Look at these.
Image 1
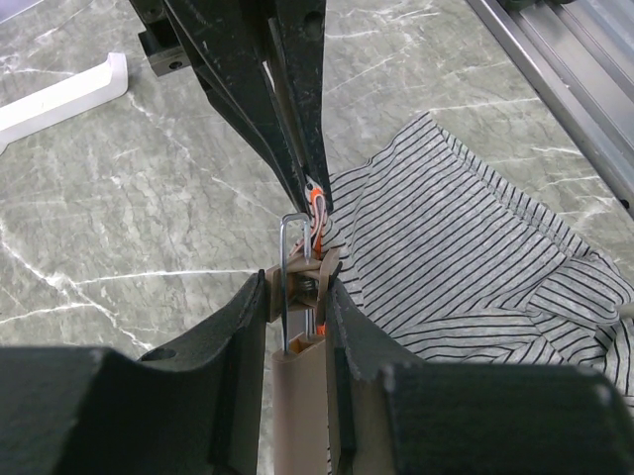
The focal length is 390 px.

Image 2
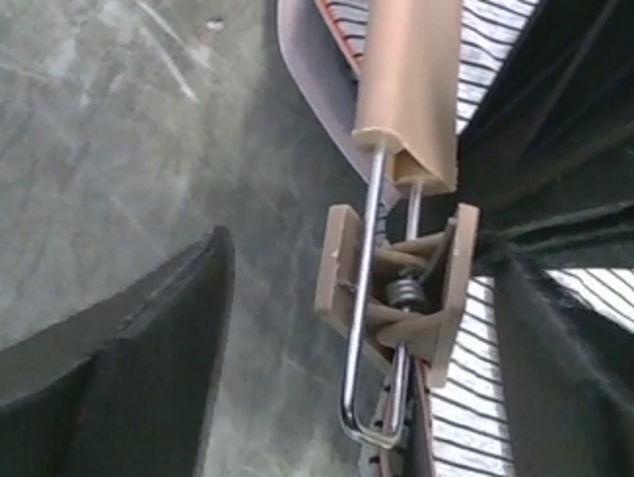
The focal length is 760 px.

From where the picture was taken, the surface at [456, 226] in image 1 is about 11.0 inches away.
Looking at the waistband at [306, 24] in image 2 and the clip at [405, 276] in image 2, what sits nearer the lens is the clip.
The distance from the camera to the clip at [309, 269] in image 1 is 5.9 inches.
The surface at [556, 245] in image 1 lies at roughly 10.1 inches from the camera.
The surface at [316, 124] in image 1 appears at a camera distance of 5.8 inches.
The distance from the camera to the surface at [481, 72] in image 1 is 12.3 inches.
